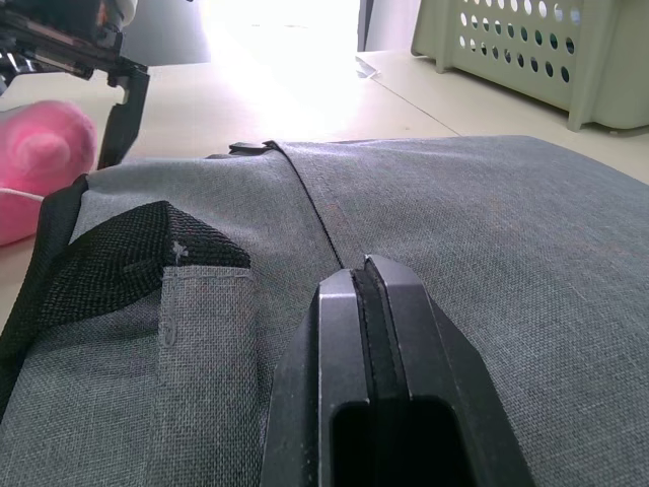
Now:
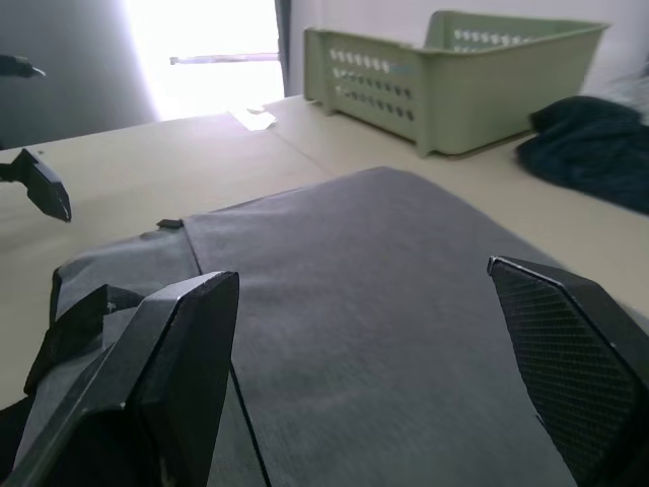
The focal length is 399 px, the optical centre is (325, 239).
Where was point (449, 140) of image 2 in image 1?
[618, 111]
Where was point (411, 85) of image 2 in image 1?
[578, 35]
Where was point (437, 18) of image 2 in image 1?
out of view
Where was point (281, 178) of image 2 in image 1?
[399, 131]
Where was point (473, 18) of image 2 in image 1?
out of view
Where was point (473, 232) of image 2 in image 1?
out of view
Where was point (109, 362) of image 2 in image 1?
on the gripper
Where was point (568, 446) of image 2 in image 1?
on the gripper
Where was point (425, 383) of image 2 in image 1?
out of view
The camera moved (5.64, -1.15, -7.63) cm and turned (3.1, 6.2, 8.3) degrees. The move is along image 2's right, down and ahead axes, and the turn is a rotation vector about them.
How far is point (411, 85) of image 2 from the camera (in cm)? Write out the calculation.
In image 1: (578, 35)
Lens distortion: small
Corrected for the turn = (578, 35) rotated by (-3.1, -6.2, -8.3) degrees = (488, 43)
Parallax in x = 488 − 411 = 77 px
Pixels from centre = 488 − 325 = 163 px
Depth = (focal length × move right − pixels from centre × move ahead) ÷ parallax = (399 × 5.64 − 163 × (-7.63)) ÷ 77 = (2250.36 − (-1243.69)) ÷ 77 = 3494.05 ÷ 77 = 45.4 cm
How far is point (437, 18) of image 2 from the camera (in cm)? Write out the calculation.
In image 1: out of view, so can't triangulate
Depth by eye ≈ 67.1 cm
